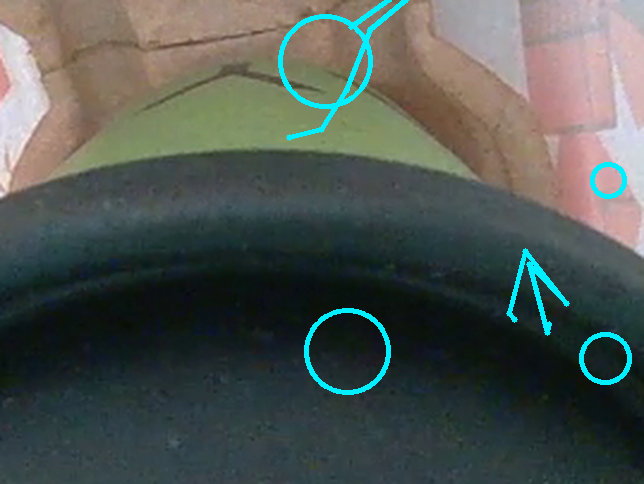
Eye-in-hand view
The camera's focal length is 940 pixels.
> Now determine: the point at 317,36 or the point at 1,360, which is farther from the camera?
The point at 317,36.
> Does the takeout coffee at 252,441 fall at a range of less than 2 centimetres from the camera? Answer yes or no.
No.
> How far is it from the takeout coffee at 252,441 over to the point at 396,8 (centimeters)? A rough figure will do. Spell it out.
Fourteen centimetres.
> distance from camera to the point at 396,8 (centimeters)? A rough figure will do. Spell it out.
Eighteen centimetres.
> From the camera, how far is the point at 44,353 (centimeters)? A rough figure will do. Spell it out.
Six centimetres.
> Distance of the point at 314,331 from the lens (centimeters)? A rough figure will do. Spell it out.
Six centimetres.
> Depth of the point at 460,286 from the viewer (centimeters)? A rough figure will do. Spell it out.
Six centimetres.
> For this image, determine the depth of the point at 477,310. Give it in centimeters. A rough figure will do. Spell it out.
Six centimetres.
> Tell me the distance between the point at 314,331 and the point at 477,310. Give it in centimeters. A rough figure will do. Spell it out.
One centimetre.
